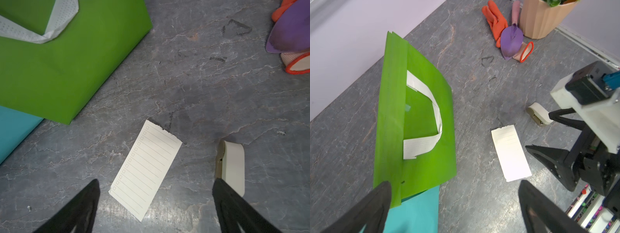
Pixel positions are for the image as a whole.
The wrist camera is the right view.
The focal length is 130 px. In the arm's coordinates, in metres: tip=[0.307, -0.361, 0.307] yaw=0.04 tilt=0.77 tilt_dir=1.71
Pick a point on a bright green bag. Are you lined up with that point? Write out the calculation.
Bright green bag: at (424, 124)
Where the gripper would land if lowered vertically: (462, 165)
Offset right in the image ≈ -0.059 m
Offset up in the image ≈ 0.072 m
Image right, in the arm's axes = (cos(yaw), sin(yaw)) = (cos(0.04), sin(0.04)) = (0.999, 0.040)
Image up, in the arm's axes = (-sin(yaw), cos(yaw)) = (-0.040, 0.999)
Move = offset right * image right + offset up * image up = -0.059 * (0.999, 0.040) + 0.072 * (-0.040, 0.999) = (-0.062, 0.070) m
Goal = tip + move = (0.307, -0.361) + (-0.062, 0.070) = (0.245, -0.291) m
Length of the move = sqrt((-0.062)^2 + 0.070^2) = 0.094 m
Lined up (within 0.02 m)? 0.094 >= 0.02, so no
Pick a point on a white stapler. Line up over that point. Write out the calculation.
White stapler: at (539, 113)
Where the gripper would land if lowered vertically: (462, 165)
Offset right in the image ≈ 0.210 m
Offset up in the image ≈ 0.122 m
Image right, in the arm's axes = (cos(yaw), sin(yaw)) = (cos(0.04), sin(0.04)) = (0.999, 0.040)
Image up, in the arm's axes = (-sin(yaw), cos(yaw)) = (-0.040, 0.999)
Move = offset right * image right + offset up * image up = 0.210 * (0.999, 0.040) + 0.122 * (-0.040, 0.999) = (0.205, 0.130) m
Goal = tip + move = (0.307, -0.361) + (0.205, 0.130) = (0.512, -0.231) m
Length of the move = sqrt(0.205^2 + 0.130^2) = 0.243 m
Lined up to begin with (within 0.02 m)? 0.243 >= 0.02, so no
